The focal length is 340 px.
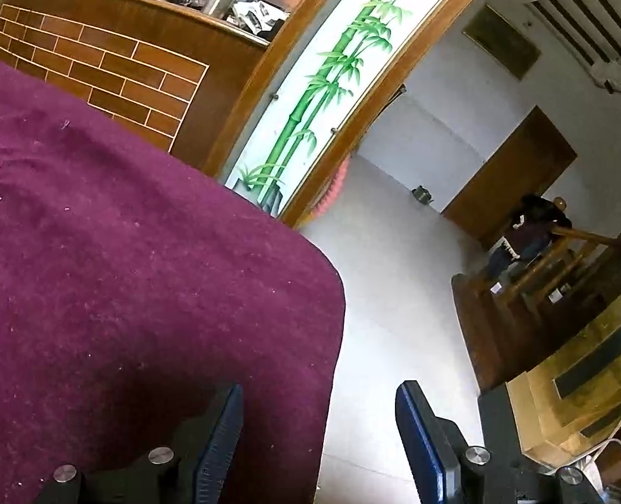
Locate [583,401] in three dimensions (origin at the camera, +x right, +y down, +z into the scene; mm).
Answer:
(1549, 770, 1315)

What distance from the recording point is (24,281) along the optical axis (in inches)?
4.73

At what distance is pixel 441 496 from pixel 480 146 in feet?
14.310

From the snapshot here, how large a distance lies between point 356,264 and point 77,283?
1978 mm

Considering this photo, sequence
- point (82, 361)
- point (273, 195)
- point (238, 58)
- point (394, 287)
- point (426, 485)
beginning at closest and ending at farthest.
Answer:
point (426, 485) → point (82, 361) → point (238, 58) → point (273, 195) → point (394, 287)

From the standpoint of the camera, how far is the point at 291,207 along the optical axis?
0.928 m

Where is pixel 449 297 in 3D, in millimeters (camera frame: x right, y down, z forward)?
(1113, 338, 2547)

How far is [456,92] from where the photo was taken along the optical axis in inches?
136.43

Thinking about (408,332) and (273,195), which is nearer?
(273,195)

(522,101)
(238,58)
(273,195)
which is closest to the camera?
(238,58)

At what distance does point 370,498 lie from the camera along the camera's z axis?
98.9 centimetres

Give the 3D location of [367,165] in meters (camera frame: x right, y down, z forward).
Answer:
(0.673, -1.051, 3.978)

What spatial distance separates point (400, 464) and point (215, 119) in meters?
1.386

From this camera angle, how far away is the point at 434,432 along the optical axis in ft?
0.252

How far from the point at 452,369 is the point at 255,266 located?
197.2 cm

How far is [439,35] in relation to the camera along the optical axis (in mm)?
628

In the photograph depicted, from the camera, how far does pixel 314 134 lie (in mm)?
906

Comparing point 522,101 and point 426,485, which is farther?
point 522,101

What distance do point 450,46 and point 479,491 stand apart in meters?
4.355

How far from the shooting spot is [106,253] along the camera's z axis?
16.2cm

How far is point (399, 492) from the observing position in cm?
105.2

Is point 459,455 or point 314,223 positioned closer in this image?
point 459,455

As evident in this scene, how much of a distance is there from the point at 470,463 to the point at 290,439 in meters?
0.102
